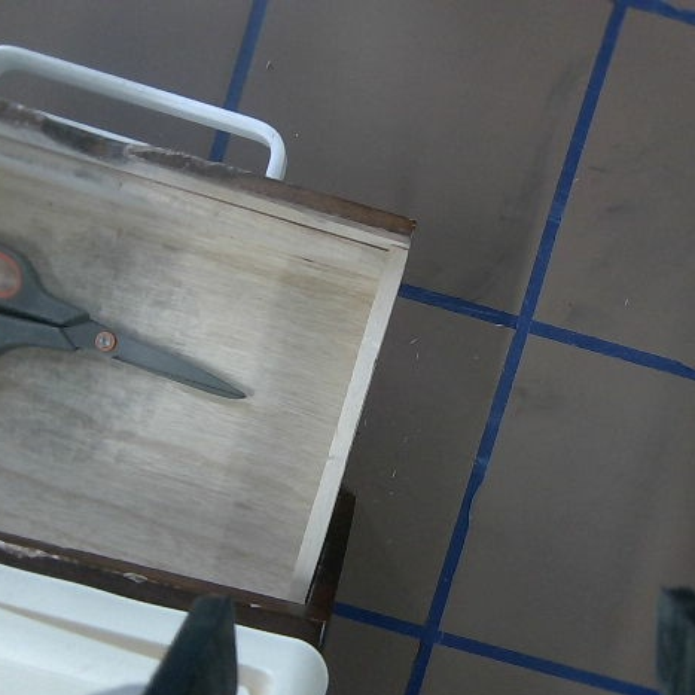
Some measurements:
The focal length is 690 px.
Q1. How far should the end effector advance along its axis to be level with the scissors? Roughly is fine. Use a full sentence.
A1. The forward distance from the fingertips along the gripper's axis to the scissors is 0.22 m.

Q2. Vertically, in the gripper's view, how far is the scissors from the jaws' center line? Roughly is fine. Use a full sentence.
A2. In the wrist camera image, the vertical offset of the scissors from the gripper's pointing line is 0.06 m up.

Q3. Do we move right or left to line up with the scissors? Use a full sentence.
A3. To bring the tool in line with the scissors, nudge it left.

